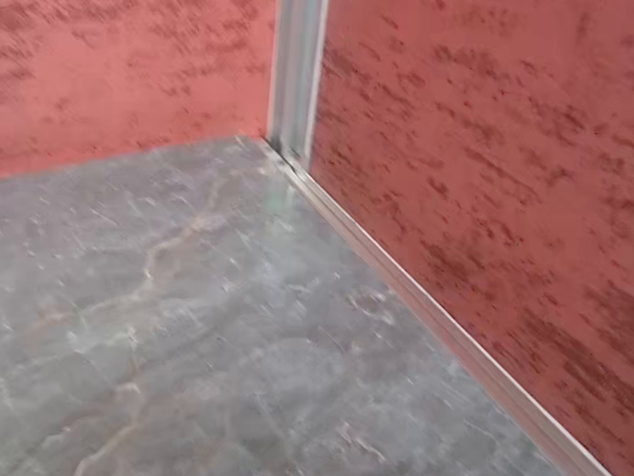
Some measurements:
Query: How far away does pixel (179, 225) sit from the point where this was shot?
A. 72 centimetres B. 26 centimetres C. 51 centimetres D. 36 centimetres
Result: D. 36 centimetres
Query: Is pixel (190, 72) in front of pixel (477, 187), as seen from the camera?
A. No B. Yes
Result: A. No
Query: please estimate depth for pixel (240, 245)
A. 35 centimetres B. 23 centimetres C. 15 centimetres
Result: A. 35 centimetres
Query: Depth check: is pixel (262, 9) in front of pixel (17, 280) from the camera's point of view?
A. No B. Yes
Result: A. No
